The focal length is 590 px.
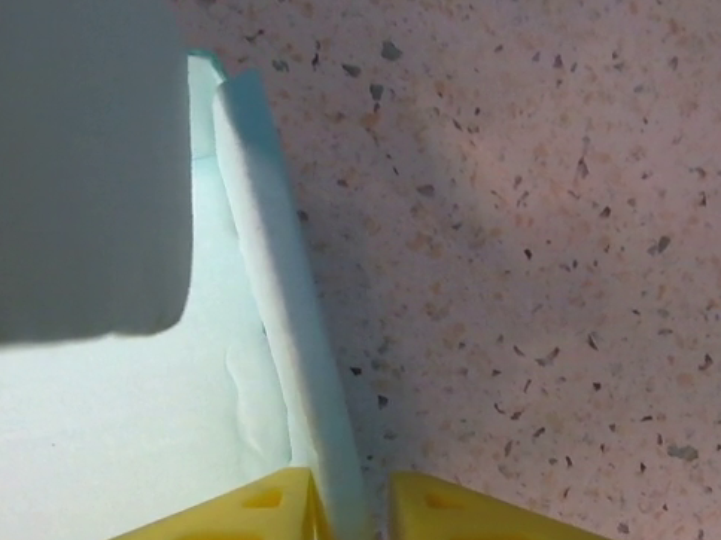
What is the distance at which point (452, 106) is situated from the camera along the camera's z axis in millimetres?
123

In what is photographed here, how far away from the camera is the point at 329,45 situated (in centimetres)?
12.0

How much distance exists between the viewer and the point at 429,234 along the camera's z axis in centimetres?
12.3

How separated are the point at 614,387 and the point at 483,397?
0.098 ft

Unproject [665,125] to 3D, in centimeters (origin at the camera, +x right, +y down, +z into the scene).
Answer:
(6.7, -3.2, 12.9)

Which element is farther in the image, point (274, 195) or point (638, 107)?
point (638, 107)

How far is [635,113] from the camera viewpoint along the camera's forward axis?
0.128 meters

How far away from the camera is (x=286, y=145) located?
4.70 inches

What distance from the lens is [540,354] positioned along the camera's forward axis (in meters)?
0.127

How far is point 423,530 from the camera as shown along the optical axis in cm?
7.0

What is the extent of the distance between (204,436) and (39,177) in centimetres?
6.0

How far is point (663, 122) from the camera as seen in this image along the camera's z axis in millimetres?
129

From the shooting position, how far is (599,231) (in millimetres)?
128

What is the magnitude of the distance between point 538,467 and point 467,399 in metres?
0.022

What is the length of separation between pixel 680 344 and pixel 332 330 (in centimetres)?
7.7

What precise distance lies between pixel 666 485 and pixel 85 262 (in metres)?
0.133

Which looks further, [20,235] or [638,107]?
[638,107]

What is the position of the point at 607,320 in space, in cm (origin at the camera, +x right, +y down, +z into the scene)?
(5.4, 1.1, 12.8)

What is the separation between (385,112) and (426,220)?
2.4 cm

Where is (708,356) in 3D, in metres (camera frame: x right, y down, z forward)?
(0.078, 0.019, 0.131)

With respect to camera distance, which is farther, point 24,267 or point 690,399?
point 690,399
